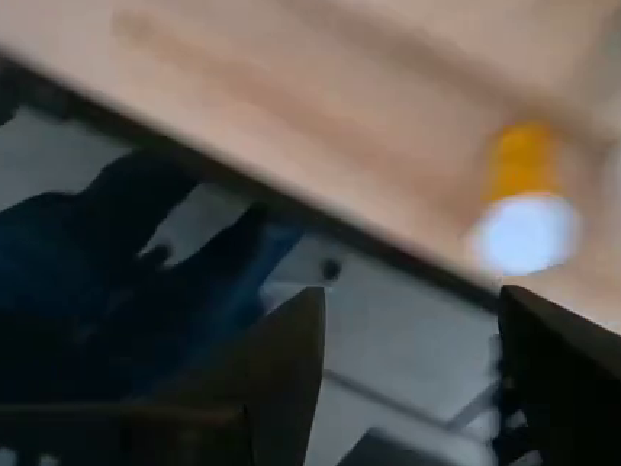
Straight-line distance, pixel (618,192) to pixel (214,67) (cm)? Answer in JSON. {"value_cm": 17.9}
Is the distance from the camera to pixel (436,77) greater than the distance to pixel (214,67)? Answer in JSON. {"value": false}
How far is pixel (74,111) beyond pixel (489,61) as seen from the camera (cm)? Answer in JSON. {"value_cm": 8.6}
So how far away from us is pixel (433,202) in this picture (cm)? Answer in JSON. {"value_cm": 21.5}
I want to know how far pixel (618,192) is from the camera. Use cm. Answer in JSON. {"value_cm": 18.0}
Tell me the distance between pixel (436,77) and pixel (289,334). Use cm. Answer in JSON. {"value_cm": 13.3}
How far off is pixel (289,334) from whoever took this picture (cm)? Answer in JSON. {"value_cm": 8.1}
how far apart pixel (74,111) and pixel (489,61)
Use cm. Answer in JSON. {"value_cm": 20.2}
